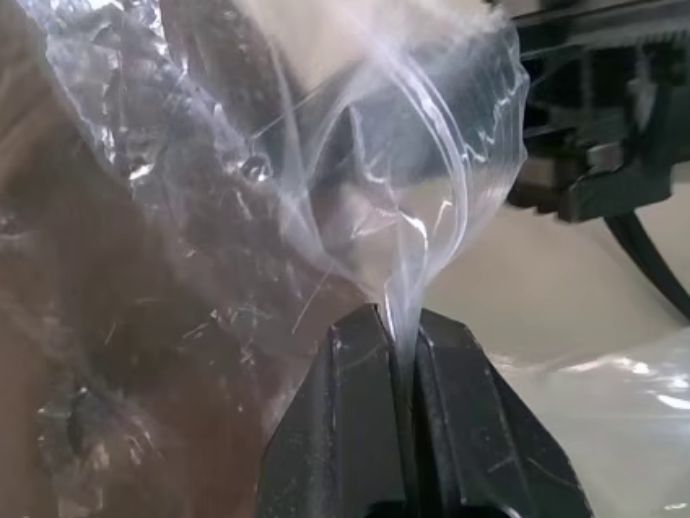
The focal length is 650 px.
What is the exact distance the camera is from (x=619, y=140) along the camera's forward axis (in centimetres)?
13.7

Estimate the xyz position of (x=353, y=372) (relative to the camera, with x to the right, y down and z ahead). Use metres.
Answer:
(0.001, 0.013, 0.072)

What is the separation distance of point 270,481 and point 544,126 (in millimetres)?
107

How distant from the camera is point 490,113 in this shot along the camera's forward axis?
109mm

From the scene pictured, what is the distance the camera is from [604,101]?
0.14 metres

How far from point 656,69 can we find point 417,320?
8.4 cm

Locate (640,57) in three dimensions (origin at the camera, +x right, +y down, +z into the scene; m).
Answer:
(0.059, -0.040, 0.132)

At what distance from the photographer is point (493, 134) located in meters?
0.11

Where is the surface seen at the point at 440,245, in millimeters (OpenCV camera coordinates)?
(15, -2, 99)

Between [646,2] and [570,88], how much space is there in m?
0.02

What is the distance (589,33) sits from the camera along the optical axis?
0.422 ft

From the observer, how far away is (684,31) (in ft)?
0.39

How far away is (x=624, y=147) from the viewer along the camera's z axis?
0.14m

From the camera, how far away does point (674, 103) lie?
133 mm

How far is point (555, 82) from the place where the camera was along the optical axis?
0.454 ft
